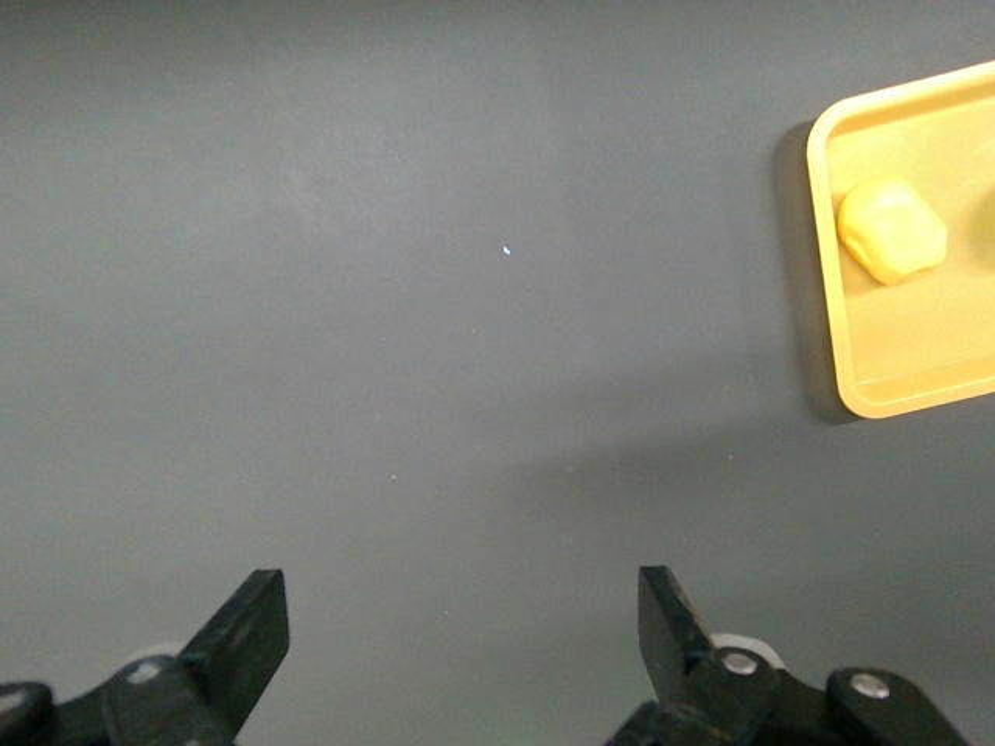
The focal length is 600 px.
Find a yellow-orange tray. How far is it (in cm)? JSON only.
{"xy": [913, 342], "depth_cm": 53.0}
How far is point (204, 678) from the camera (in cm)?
11.3
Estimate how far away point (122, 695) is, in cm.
9.9
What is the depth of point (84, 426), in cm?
53.8
